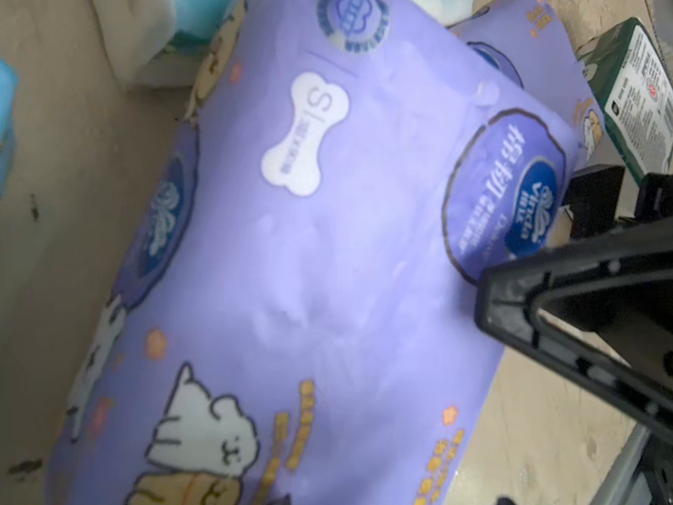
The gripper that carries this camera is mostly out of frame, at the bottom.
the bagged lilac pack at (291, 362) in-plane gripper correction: left 2.2cm, then up 2.3cm
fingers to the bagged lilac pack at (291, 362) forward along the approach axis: 0.9cm
